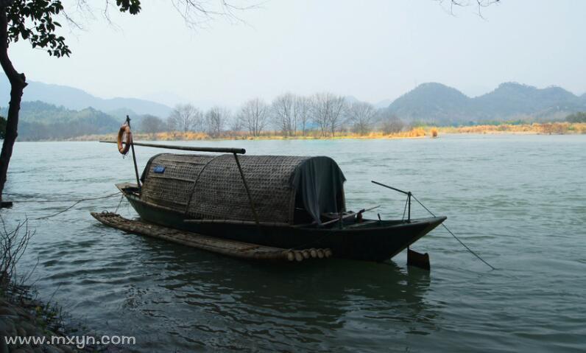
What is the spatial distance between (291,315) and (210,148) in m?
3.21

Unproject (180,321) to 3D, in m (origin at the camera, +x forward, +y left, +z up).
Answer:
(5.62, 1.38, -1.78)

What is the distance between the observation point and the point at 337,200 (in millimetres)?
8570

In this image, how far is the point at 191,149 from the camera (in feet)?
25.8

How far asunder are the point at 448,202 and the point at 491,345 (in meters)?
9.79

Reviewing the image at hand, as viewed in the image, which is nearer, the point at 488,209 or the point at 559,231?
the point at 559,231

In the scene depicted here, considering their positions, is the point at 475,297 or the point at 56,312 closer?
the point at 56,312

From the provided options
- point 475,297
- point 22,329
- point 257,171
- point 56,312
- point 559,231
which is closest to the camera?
point 22,329

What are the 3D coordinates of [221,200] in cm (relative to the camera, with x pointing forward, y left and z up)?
(838, 132, -43)

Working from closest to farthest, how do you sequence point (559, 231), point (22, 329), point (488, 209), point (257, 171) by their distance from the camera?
point (22, 329) → point (257, 171) → point (559, 231) → point (488, 209)

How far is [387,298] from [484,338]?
1.54 metres

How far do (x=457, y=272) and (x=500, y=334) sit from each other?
7.58 feet

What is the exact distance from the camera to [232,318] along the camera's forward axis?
5.71 m

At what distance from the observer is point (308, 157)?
7.91 metres

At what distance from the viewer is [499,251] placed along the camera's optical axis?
8758mm

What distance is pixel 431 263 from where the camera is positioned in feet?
26.4

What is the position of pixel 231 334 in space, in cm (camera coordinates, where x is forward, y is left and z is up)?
(527, 71, -183)

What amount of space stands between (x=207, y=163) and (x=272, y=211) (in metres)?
2.10

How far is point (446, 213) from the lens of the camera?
1264cm

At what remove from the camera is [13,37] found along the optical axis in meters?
5.73

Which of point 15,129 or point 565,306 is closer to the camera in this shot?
point 15,129

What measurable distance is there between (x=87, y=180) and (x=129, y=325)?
62.2 feet

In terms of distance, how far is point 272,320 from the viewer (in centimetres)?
568
